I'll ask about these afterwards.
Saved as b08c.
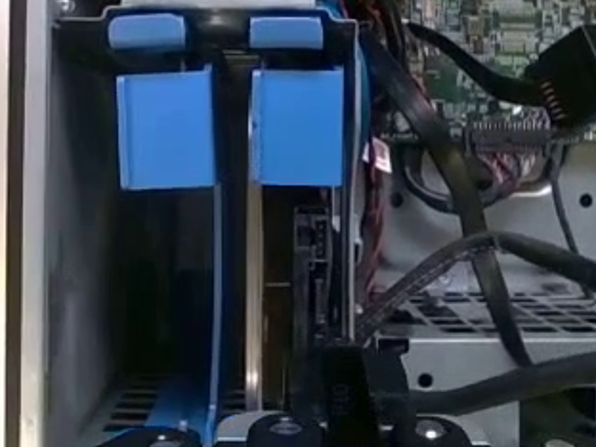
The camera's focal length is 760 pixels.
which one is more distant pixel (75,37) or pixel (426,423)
Pixel (75,37) is farther.

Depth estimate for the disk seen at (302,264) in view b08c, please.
Its depth is about 178 mm.

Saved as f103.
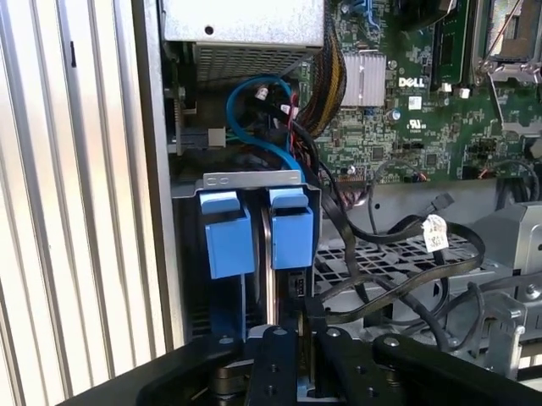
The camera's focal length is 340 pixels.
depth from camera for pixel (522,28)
Depth: 310 mm.

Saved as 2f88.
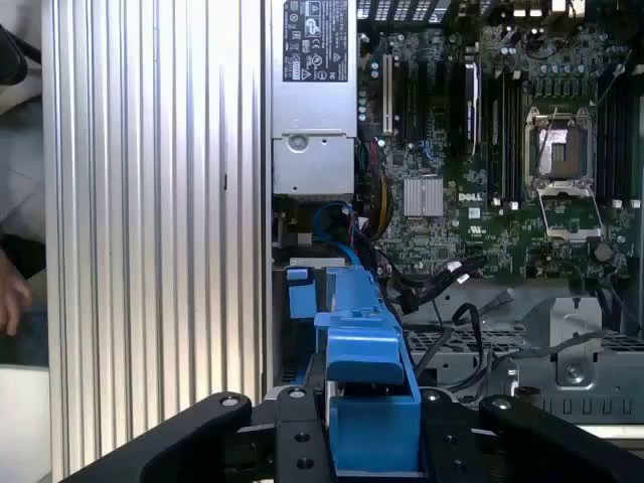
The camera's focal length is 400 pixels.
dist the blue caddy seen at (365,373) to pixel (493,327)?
I get 413 mm.

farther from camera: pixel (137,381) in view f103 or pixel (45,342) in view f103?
Farther: pixel (45,342) in view f103

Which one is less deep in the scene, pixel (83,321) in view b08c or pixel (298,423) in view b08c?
Pixel (298,423) in view b08c, I think.

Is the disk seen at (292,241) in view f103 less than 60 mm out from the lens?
no

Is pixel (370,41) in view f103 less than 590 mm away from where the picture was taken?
yes

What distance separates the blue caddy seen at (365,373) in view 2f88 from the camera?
104 mm or so.

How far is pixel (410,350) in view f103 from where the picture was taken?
100 mm or so.

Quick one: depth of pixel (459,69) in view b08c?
About 309 mm.

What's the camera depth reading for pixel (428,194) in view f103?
The camera is 340 mm from pixel (428,194) in view f103.

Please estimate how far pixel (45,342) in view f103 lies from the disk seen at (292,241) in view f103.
Close to 279 mm.

